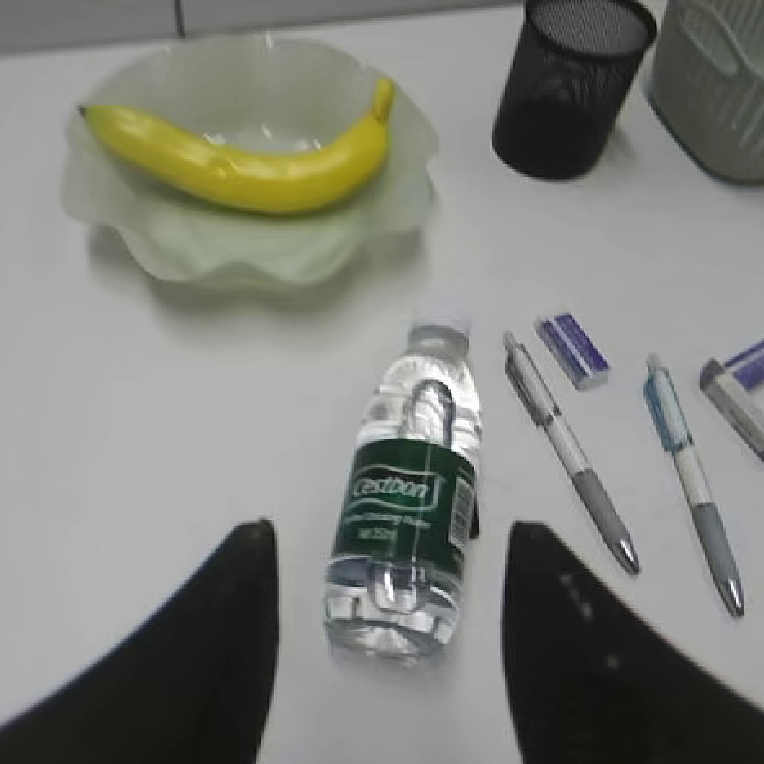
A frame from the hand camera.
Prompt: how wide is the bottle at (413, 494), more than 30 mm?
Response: Yes

